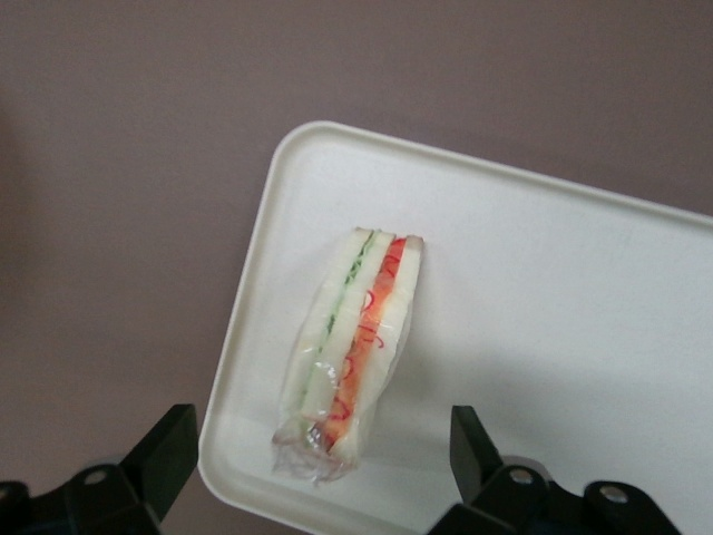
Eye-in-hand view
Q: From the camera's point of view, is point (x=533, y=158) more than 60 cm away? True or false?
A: False.
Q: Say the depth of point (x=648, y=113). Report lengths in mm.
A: 264 mm.
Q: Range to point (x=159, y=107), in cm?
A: 30.5 cm.
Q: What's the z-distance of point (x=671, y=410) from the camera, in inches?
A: 10.5 in.
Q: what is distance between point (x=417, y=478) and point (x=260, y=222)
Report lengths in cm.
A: 20.0 cm.
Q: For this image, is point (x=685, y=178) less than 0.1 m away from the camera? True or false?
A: False.
